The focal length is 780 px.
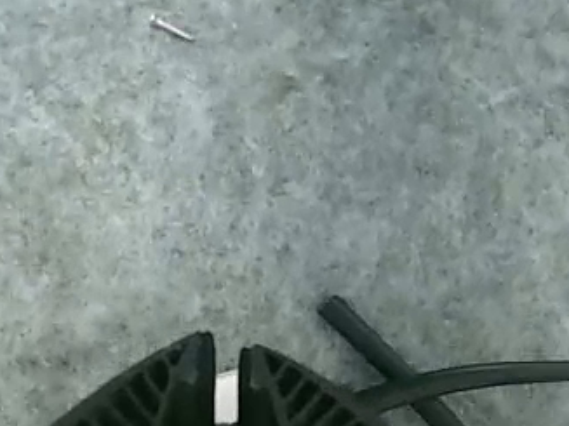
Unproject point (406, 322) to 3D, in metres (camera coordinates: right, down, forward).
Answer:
(0.026, 0.023, 0.167)

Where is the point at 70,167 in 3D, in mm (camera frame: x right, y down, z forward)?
(-42, -9, 155)

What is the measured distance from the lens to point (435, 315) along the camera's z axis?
0.169 meters

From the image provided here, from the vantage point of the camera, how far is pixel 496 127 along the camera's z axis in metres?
0.178

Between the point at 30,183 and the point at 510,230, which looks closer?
the point at 30,183

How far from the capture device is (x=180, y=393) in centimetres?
11.1

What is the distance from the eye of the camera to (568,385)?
174mm

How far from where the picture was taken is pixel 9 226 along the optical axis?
151mm

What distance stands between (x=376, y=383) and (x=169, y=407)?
6.7cm

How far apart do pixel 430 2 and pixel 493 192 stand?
0.149 feet

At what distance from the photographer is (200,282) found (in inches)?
6.23

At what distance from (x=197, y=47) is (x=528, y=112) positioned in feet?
0.252

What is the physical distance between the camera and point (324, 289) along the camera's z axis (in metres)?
0.164

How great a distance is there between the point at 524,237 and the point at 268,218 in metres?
0.059

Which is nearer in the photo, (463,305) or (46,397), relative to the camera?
(46,397)

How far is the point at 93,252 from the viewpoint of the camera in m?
0.154

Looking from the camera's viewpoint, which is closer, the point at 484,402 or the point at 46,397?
the point at 46,397

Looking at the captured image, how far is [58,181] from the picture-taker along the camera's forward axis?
0.507 ft

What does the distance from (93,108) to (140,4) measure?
25mm

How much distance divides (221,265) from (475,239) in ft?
0.187

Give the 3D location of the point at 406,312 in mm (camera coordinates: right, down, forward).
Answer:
(26, 21, 168)
